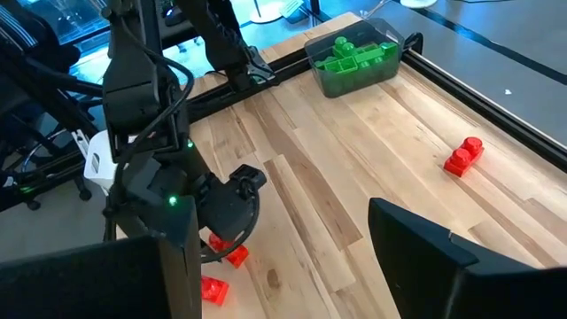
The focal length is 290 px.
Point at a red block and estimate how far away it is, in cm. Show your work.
Position in the image: (465, 156)
Edge pixels: (450, 172), (480, 140)
Apparent size = √((480 − 450)² + (172 − 140)²) = 44 px
Actual size ≈ 6.9 cm
Depth = focal length × actual size / apparent size = 290 × 6.9 / 44 = 45.5 cm
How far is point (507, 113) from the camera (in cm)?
50.9
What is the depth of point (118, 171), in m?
0.271
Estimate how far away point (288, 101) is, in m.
0.687
